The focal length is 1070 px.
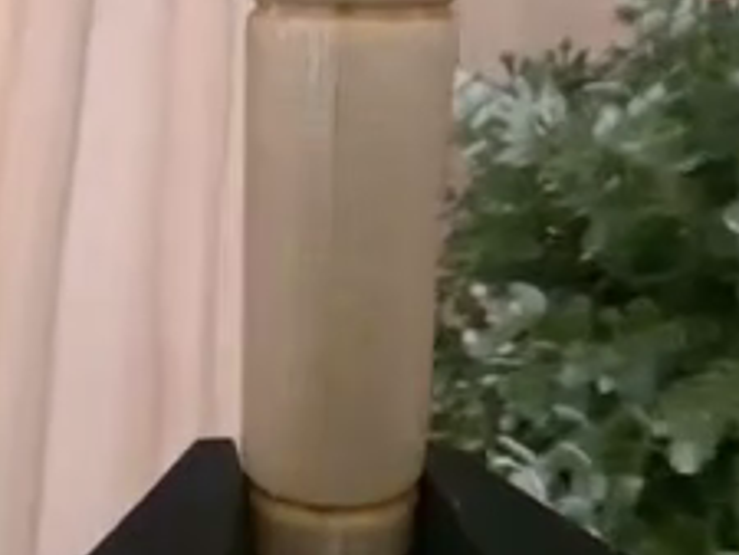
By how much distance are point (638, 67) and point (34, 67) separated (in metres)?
0.247

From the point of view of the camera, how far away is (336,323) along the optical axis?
0.289ft

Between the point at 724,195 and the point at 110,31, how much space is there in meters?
0.275

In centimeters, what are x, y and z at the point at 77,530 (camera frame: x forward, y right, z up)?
(34.4, -9.8, -8.5)

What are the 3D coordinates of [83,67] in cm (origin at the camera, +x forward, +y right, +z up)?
(39.2, -10.8, 7.9)

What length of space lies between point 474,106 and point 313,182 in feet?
0.444

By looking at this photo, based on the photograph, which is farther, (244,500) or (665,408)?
(665,408)

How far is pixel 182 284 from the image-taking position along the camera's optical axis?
373mm

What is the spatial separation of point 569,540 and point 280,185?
0.116ft

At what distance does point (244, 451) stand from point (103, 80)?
12.70 inches

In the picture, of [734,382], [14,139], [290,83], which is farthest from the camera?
[14,139]

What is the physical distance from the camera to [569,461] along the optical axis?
0.188 m

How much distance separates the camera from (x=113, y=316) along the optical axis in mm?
366

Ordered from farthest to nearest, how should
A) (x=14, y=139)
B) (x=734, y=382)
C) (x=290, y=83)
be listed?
(x=14, y=139) → (x=734, y=382) → (x=290, y=83)

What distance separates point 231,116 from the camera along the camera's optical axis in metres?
0.394

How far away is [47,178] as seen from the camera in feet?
1.238

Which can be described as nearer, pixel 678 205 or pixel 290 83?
pixel 290 83

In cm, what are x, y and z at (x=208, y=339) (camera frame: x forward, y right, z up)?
(36.8, -5.7, -2.2)

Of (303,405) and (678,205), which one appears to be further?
(678,205)

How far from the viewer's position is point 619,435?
0.186 metres

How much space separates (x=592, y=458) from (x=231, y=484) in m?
0.109

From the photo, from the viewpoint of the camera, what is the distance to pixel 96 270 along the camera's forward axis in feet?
1.214

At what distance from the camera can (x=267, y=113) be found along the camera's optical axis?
8.5 centimetres
